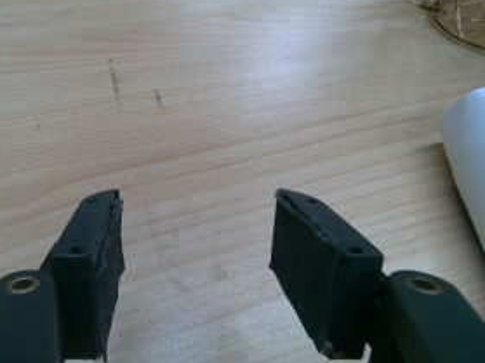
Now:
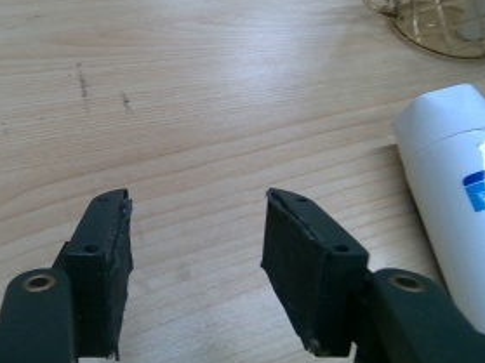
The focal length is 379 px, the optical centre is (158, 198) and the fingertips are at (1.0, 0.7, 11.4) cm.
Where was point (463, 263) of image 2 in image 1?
out of view
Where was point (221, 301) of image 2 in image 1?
[259, 302]
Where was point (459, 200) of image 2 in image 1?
out of view
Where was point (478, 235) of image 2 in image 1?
out of view
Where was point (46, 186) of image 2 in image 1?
[79, 182]
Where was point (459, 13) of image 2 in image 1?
out of view
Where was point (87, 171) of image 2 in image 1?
[120, 167]
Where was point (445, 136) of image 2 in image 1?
out of view
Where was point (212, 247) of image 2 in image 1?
[249, 246]
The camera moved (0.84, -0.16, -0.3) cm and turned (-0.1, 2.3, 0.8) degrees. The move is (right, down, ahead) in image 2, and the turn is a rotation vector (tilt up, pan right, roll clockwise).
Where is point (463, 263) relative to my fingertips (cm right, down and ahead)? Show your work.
In image 1: out of view, so can't triangulate
Depth by eye ~ 14.0 cm
Right of the camera = (x - centre x) * depth / focal length = (463 - 158) * 14.0 / 379 = 11.3 cm
Down from the camera = (y - centre y) * depth / focal length = (263 - 198) * 14.0 / 379 = 2.4 cm
From the fingertips = (right, down, depth) - fingertips = (11.3, 2.4, 14.0) - (1.0, 0.7, 11.4) = (10.3, 1.7, 2.6) cm
Between the fingers? no
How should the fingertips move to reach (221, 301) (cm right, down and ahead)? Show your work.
In image 1: (259, 302)
Lens distortion: small
Corrected for the turn = (259, 302) rotated by (0.1, -2.3, -0.8) degrees = (244, 299)
Disparity in x = 244 - 221 = 23 px
Pixels from centre = 244 - 158 = 86 px
Depth = (focal length * move right - pixels from centre * move ahead) / disparity = (379 * 0.84 - 86 * (-0.3)) / 23 = (318.36 - (-25.8)) / 23 = 344.16 / 23 = 15.0 cm
Right of the camera = (x - centre x) * depth / focal length = (221 - 158) * 15.0 / 379 = 2.5 cm
Down from the camera = (y - centre y) * depth / focal length = (301 - 198) * 15.0 / 379 = 4.1 cm
From the fingertips = (right, down, depth) - fingertips = (2.5, 4.1, 15.0) - (1.0, 0.7, 11.4) = (1.5, 3.4, 3.6) cm
Between the fingers? no
